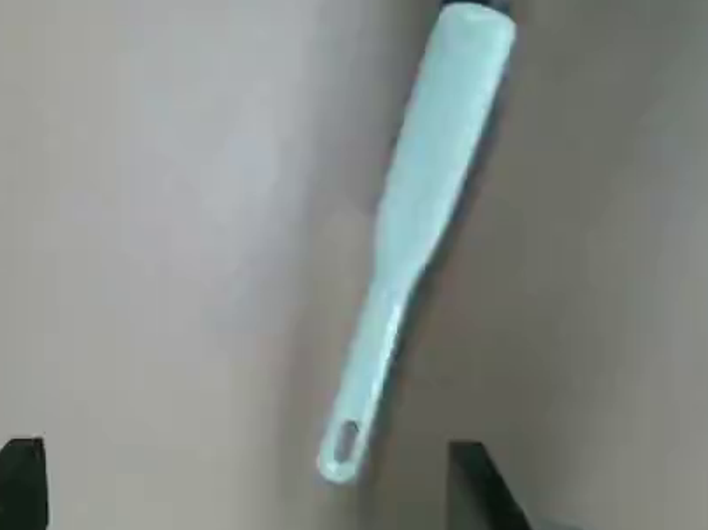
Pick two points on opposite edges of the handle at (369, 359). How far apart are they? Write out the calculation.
Physical size ≈ 12.2 cm
Edge pixels: (334, 482), (391, 282)
Size in pixels = sqrt((391 - 334)^2 + (482 - 282)^2) = 208 px
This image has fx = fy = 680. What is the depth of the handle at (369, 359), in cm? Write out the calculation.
Distance from the camera = focal length * physical size / size in pixels = 680 * 12.2 / 208 = 39.9 cm
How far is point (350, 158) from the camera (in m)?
0.418
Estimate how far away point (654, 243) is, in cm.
40.5
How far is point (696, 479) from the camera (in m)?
0.458
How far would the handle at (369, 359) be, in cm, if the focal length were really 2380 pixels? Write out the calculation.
Distance from the camera = focal length * physical size / size in pixels = 2380 * 12.2 / 208 = 139.6 cm
